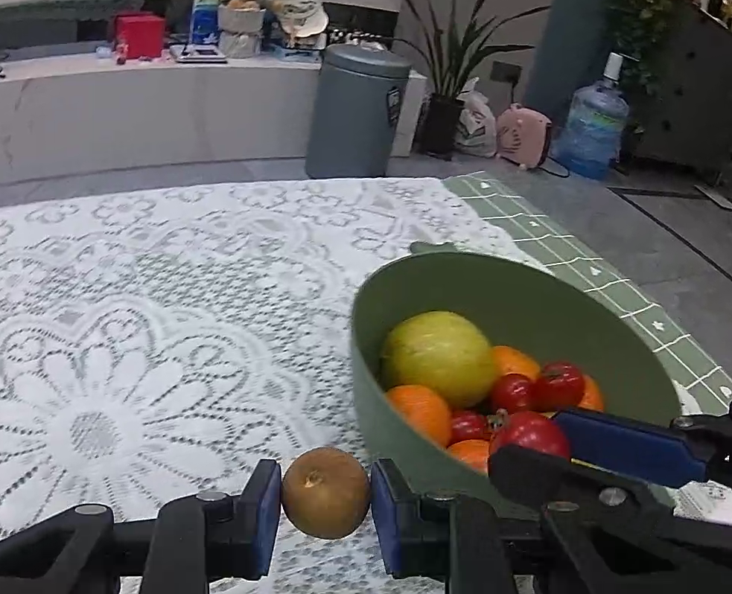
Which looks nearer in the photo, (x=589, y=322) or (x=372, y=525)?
(x=372, y=525)

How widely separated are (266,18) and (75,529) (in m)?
1.83

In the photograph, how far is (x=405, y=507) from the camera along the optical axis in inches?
4.29

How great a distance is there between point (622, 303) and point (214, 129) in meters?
1.33

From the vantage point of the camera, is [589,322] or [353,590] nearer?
[353,590]

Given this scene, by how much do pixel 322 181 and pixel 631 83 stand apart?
7.633 feet

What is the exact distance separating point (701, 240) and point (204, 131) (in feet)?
6.58

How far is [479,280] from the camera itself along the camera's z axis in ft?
1.20

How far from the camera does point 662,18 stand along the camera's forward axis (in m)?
2.12

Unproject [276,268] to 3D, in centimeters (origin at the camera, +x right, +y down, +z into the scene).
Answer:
(-7.3, -2.4, 45.3)

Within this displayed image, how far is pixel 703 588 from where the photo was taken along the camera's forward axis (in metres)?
0.06

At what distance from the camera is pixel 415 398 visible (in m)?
0.29

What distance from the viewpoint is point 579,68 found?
2402mm

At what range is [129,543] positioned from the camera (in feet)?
0.29

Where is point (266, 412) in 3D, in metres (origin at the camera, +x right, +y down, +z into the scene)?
(-0.059, 0.069, 0.322)

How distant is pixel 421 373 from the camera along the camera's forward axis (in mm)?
310

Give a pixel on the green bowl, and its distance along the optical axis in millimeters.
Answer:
[516, 292], 370 millimeters

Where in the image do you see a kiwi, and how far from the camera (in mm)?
[326, 493], 137 mm

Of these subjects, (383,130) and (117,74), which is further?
(383,130)
